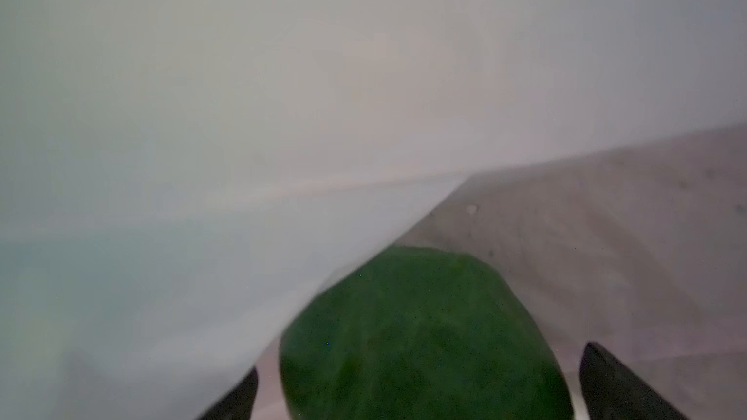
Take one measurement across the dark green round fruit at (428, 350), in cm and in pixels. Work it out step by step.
Actual span ≈ 7.7 cm
Edge pixels: (280, 350), (551, 350)
Span in pixels = 551 - 280 = 271 px
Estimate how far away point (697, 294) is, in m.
0.10
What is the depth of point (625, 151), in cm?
11.1
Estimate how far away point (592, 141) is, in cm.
11.4
